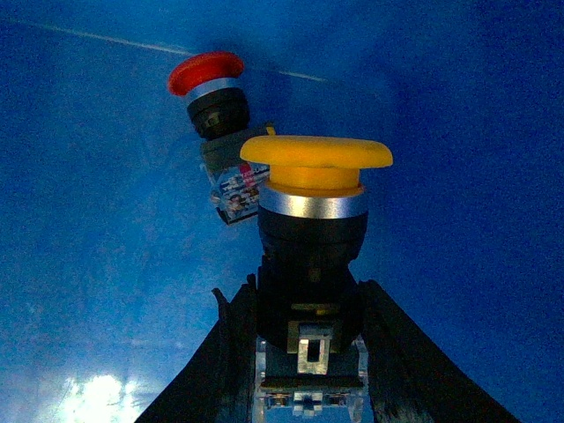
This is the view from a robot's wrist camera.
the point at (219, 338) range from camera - 7.5 cm
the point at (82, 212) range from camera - 16.2 cm
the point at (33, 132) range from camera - 15.7 cm
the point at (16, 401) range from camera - 15.1 cm
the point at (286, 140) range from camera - 8.3 cm
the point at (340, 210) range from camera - 8.4 cm
